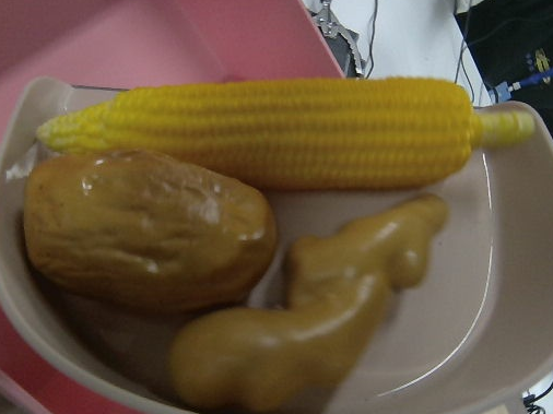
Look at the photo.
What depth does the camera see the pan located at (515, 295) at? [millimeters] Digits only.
213
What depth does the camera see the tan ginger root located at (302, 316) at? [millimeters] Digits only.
157
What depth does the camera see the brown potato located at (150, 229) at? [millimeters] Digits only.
150
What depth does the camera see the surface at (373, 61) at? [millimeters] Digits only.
872
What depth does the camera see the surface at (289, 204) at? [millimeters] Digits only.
193
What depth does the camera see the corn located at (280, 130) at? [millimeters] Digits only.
179
